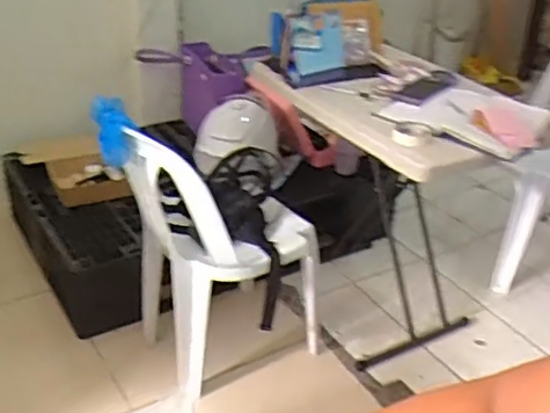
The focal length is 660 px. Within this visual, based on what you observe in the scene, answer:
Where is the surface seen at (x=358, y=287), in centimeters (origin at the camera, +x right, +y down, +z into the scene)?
(27.3, 26.6, 217.9)

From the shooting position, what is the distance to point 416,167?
4.669ft

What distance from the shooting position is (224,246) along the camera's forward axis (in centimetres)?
150.5

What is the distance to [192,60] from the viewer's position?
2.44 meters

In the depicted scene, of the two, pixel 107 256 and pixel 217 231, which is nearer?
pixel 217 231

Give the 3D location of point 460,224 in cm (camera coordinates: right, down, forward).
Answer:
(71.5, 7.2, 259.4)

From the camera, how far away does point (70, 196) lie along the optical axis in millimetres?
2061

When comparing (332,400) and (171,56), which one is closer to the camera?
(332,400)

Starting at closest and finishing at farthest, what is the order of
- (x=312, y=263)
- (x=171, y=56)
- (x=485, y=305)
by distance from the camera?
(x=312, y=263)
(x=485, y=305)
(x=171, y=56)

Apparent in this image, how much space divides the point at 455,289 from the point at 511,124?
0.83 metres

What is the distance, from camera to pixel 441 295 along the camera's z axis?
2141 millimetres

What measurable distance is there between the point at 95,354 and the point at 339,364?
708mm

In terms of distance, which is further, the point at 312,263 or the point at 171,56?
the point at 171,56

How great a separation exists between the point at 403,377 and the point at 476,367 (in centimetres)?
23.3

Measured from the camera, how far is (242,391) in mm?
1795

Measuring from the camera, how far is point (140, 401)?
180.8 centimetres

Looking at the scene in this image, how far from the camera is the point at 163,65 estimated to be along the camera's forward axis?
242.5 cm

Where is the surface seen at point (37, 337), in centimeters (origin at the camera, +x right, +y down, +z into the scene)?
(-68.6, 37.7, 188.3)

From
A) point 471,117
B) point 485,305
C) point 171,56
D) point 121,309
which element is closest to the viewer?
point 471,117

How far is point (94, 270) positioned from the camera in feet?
6.00

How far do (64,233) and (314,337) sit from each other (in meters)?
0.78

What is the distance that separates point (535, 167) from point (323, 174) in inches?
26.10

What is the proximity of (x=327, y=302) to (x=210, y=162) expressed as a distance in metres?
0.57
